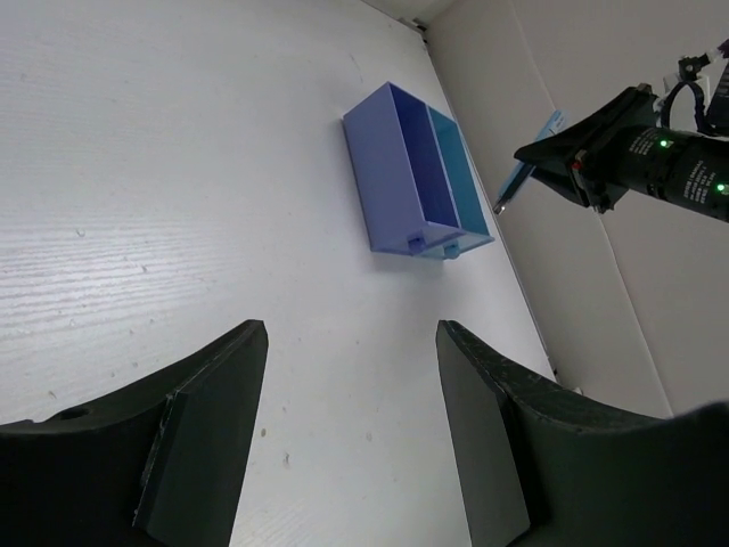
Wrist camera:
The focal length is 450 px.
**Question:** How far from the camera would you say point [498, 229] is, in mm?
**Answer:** 787

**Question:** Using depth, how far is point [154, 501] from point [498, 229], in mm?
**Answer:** 773

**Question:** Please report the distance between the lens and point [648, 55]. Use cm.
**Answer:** 65.2

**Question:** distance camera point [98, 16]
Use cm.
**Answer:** 31.7

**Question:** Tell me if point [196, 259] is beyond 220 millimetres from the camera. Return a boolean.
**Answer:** true

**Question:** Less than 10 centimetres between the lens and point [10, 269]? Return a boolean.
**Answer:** false

